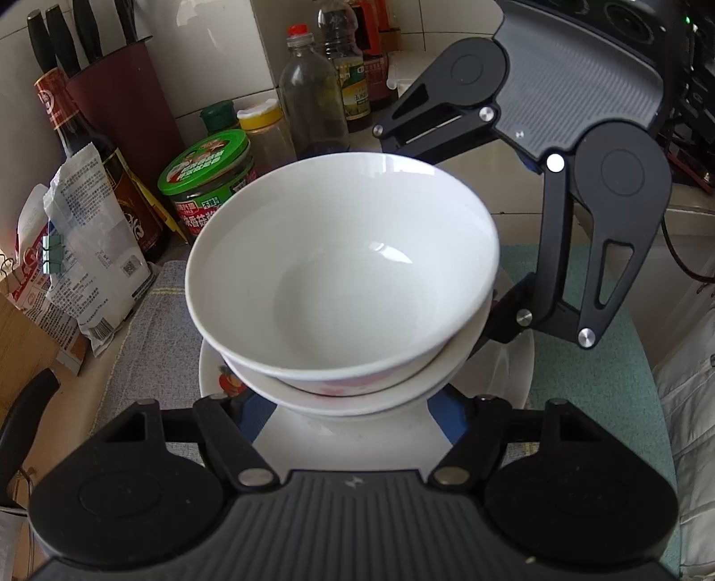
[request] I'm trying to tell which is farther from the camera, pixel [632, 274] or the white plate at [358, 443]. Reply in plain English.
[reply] Of pixel [632, 274] and the white plate at [358, 443], the more distant from the viewpoint is the white plate at [358, 443].
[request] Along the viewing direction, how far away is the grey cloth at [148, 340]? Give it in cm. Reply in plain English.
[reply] Along the camera's viewing axis, the grey cloth at [148, 340] is 24.6 cm out.
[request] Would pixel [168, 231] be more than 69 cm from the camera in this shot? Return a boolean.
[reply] False
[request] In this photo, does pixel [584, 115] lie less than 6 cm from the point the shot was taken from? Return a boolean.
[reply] False
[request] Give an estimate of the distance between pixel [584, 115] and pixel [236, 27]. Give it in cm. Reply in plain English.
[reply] The estimated distance from pixel [236, 27] to pixel [584, 115] is 36.1 cm.
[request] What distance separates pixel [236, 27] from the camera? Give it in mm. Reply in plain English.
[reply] Along the camera's viewing axis, pixel [236, 27] is 260 mm out.
